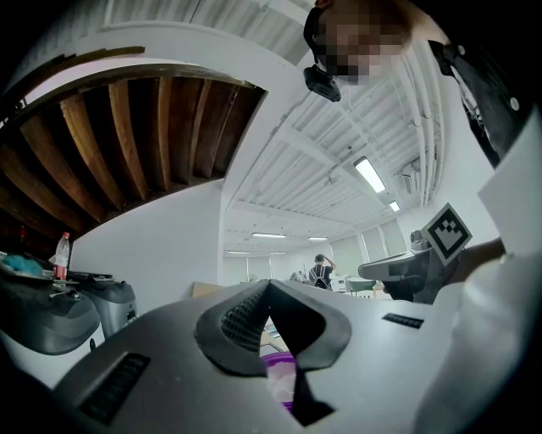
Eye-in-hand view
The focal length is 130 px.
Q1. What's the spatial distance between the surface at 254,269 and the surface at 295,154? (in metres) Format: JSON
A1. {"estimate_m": 5.25}

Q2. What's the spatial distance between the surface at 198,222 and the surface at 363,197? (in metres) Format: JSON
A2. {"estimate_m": 3.52}

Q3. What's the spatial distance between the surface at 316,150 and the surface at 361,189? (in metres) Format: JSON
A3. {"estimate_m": 1.45}

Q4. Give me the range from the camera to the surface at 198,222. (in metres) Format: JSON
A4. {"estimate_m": 1.41}

